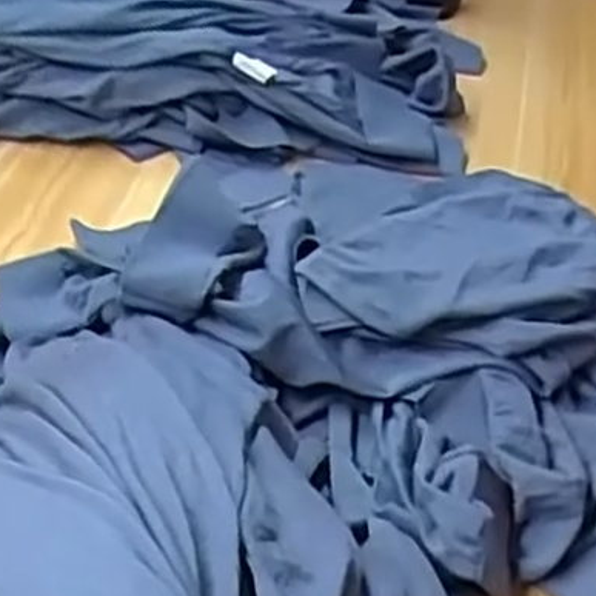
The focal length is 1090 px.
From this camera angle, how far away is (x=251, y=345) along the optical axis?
751 mm

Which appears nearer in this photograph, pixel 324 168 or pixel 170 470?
pixel 170 470

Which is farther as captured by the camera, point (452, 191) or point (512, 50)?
point (512, 50)

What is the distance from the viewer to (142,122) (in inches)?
40.47

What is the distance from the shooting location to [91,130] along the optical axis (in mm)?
1035

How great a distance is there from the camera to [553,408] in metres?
0.768

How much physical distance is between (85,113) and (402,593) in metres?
0.623

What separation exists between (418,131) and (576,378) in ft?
1.142

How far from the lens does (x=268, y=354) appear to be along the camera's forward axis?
0.758m

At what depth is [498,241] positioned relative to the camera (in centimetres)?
82.8

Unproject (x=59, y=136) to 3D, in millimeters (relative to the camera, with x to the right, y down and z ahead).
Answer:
(-229, -155, 1040)

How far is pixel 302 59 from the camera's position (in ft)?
3.368

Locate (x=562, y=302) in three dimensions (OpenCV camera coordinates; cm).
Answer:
(18.4, 0.4, 77.9)

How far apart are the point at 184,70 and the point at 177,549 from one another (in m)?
0.633

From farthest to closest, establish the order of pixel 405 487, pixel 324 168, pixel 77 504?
pixel 324 168 > pixel 405 487 > pixel 77 504

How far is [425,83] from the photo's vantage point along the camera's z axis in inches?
41.73

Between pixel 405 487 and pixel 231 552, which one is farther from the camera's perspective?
pixel 405 487

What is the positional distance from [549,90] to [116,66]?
0.718 metres

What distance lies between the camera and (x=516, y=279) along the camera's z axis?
79.9cm

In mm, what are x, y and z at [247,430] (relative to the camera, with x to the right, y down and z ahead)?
(-28, 72, 588)

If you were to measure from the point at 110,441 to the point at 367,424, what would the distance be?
0.286m

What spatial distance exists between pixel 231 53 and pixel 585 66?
643 millimetres

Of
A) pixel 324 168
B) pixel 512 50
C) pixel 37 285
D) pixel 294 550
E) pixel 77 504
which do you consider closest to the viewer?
pixel 77 504
